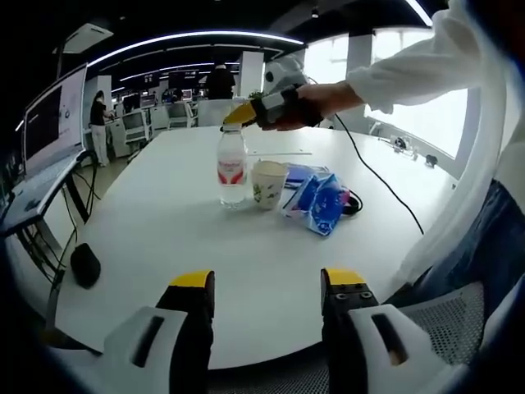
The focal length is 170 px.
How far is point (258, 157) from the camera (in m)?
0.595
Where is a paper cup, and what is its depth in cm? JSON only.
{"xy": [268, 184], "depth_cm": 31.5}
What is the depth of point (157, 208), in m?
0.321
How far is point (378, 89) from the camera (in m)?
0.216
